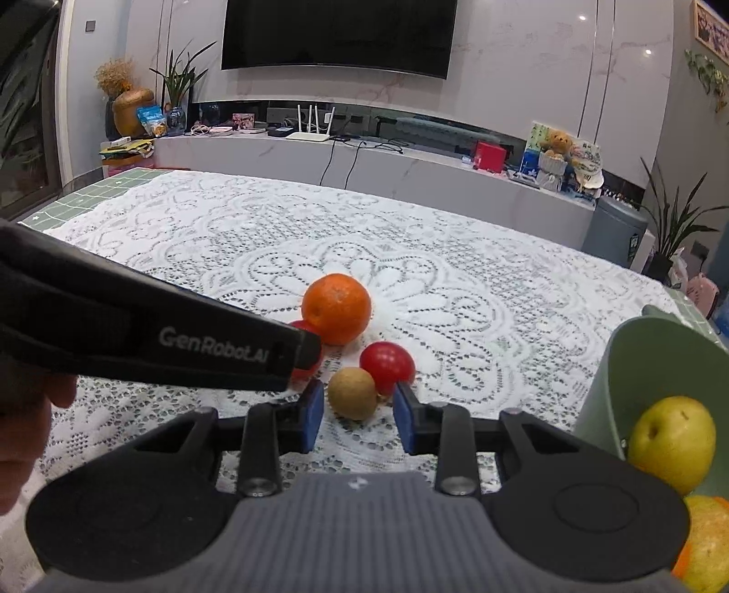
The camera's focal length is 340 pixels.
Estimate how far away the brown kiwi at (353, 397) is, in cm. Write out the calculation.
Physical span ≈ 2.8 cm
Edge pixels: (353, 367), (353, 421)
Span in pixels = 421 − 367 = 54 px
Depth = focal length × physical span / span in pixels = 340 × 2.8 / 54 = 17.6 cm
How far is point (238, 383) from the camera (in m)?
0.076
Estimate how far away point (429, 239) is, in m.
0.381
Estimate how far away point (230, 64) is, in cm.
144.6
